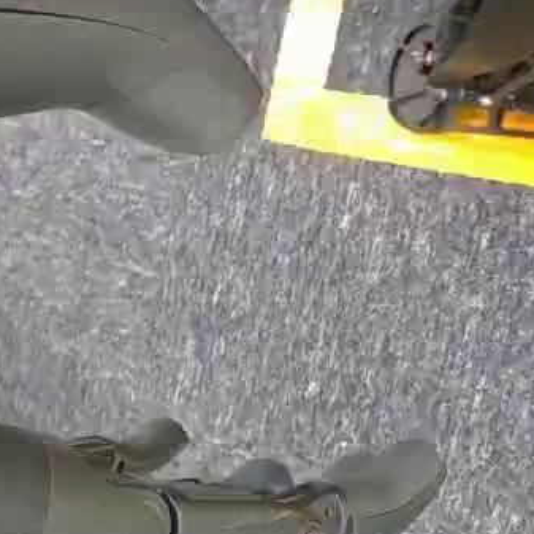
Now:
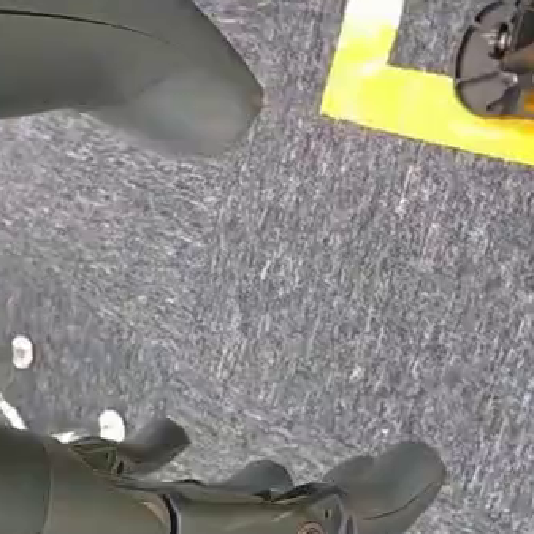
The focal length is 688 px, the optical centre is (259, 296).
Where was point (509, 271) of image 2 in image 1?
[452, 277]
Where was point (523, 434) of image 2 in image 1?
[477, 435]
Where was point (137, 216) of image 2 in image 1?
[86, 250]
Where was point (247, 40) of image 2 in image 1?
hidden
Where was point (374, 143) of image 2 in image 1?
[316, 164]
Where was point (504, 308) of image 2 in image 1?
[450, 313]
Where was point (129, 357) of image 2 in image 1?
[83, 391]
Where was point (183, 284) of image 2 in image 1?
[135, 314]
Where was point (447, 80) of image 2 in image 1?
[381, 100]
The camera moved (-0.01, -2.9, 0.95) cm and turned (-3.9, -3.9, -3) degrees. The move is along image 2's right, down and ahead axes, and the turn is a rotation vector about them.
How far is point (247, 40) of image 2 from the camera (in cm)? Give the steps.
In image 1: hidden, so can't triangulate
Depth ≈ 79.6 cm
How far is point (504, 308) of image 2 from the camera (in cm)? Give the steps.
In image 1: (450, 313)
Lens distortion: small
Corrected for the turn = (450, 313) rotated by (3.9, 3.9, 3) degrees = (502, 277)
Shift in y = 277 − 308 = -31 px
Pixels from centre = 277 − 296 = -19 px
Depth = (focal length × move down − pixels from centre × move ahead) ÷ shift = (688 × (-2.9) − (-19) × 0.95) ÷ (-31) = (-1995.2 − (-18.05)) ÷ (-31) = -1977.15 ÷ (-31) = 63.8 cm
